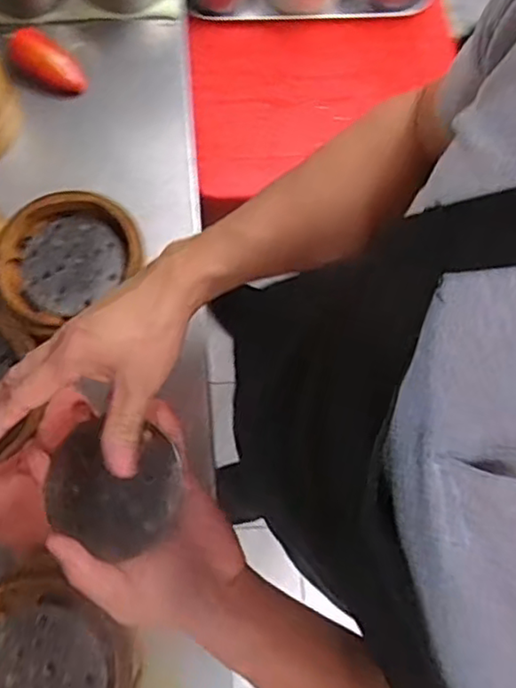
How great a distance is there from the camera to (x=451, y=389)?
25.8 centimetres

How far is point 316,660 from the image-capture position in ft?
1.489

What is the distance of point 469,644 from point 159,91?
71.3 centimetres

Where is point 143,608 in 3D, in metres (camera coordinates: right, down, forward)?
(-0.076, 0.162, 0.430)

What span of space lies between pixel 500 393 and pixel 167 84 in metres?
0.676

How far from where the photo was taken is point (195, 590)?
0.446 meters

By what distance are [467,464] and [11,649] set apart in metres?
0.425

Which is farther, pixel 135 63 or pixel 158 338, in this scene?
pixel 135 63

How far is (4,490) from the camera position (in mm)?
580

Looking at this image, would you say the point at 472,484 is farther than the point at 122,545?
No

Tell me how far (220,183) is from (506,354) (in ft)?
2.659

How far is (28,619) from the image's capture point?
0.524m

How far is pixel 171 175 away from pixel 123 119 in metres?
0.108

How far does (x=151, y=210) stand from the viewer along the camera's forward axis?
89.3 cm

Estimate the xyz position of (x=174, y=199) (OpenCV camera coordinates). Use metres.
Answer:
(-0.124, -0.214, 0.887)

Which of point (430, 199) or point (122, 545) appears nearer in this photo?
point (430, 199)

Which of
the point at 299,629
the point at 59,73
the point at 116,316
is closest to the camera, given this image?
the point at 116,316

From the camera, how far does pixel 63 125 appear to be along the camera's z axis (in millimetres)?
794

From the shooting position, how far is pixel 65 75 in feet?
2.162

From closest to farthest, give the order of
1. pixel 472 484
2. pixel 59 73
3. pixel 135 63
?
pixel 472 484
pixel 59 73
pixel 135 63

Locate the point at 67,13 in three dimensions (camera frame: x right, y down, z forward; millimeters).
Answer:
(-230, -400, 682)

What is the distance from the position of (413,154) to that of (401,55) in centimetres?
78.6

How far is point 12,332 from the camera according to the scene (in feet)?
1.848
